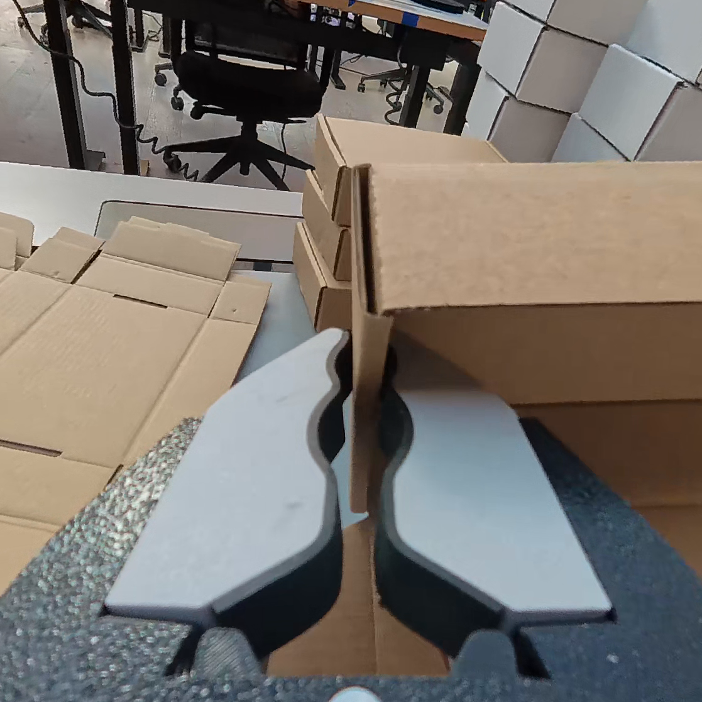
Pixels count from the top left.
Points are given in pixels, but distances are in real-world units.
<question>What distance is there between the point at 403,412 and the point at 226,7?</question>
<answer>They're about 172.5 cm apart.</answer>
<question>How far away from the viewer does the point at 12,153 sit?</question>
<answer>I'd estimate 206.8 cm.</answer>
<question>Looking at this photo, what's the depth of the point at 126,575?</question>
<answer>Roughly 6.5 cm.</answer>
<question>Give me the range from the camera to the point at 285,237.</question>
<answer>Roughly 52.1 cm from the viewpoint.</answer>
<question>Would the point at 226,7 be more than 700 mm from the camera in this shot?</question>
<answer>Yes.</answer>
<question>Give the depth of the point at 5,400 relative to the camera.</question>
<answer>29.0 cm or so.</answer>
